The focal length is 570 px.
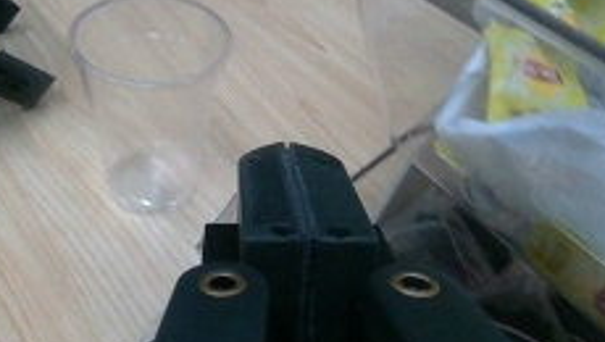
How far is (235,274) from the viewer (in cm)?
7.7

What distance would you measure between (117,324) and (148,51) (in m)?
0.132

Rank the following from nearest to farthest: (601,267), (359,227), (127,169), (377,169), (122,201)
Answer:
1. (359,227)
2. (601,267)
3. (127,169)
4. (122,201)
5. (377,169)

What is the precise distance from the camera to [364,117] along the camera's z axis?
14.73 inches

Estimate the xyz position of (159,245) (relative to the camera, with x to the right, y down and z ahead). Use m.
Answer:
(-0.072, 0.037, 0.277)

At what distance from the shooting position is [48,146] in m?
0.307

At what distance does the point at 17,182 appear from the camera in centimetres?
28.5

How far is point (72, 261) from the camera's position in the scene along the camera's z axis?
0.261m

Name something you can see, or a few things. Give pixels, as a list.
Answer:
- clear plastic cup [148, 96]

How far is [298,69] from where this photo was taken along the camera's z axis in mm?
397

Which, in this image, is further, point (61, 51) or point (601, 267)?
point (61, 51)

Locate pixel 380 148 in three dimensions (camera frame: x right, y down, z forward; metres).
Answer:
(0.045, -0.014, 0.355)

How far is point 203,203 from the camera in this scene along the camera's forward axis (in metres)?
0.301

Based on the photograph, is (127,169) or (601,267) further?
(127,169)

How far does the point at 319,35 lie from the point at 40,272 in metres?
0.267

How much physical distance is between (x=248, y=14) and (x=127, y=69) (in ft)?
0.587

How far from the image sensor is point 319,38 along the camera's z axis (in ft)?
1.407

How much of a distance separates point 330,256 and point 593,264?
59 mm
